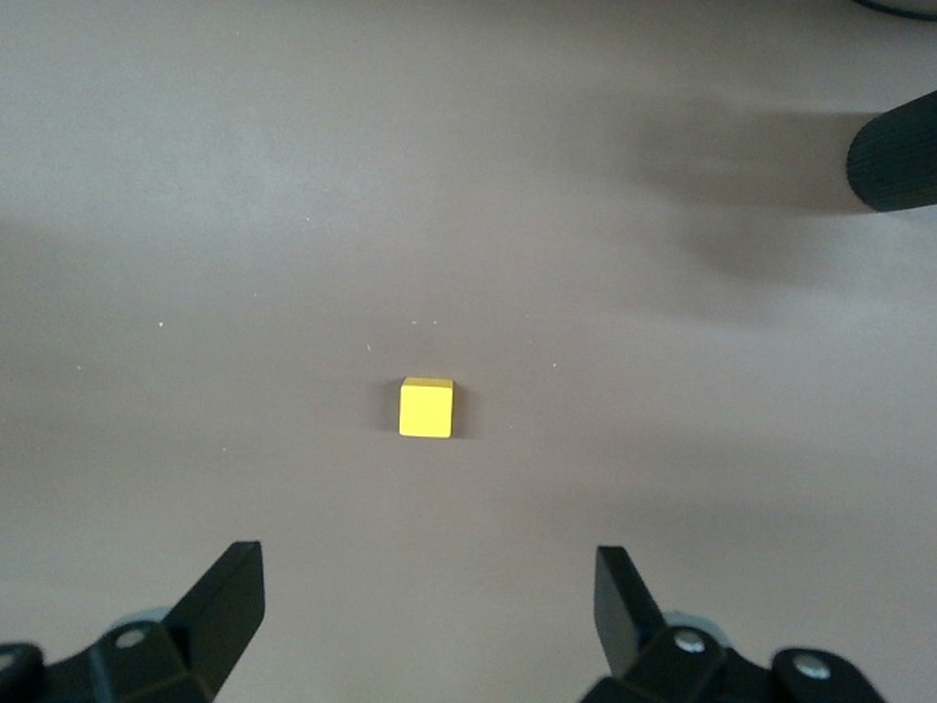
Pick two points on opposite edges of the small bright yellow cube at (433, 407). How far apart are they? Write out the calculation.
Real span ≈ 4.9 cm
Endpoints: (400, 407), (451, 407)
Apparent span = 451 − 400 = 51 px
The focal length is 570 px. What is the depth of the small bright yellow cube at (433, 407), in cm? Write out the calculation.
Depth = focal length × real span ÷ apparent span = 570 × 4.9 ÷ 51 = 54.8 cm
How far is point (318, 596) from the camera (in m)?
0.630
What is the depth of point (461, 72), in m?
0.553
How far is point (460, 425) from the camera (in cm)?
60.0
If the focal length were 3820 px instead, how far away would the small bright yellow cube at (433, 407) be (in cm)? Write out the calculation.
Depth = focal length × real span ÷ apparent span = 3820 × 4.9 ÷ 51 = 367.0 cm
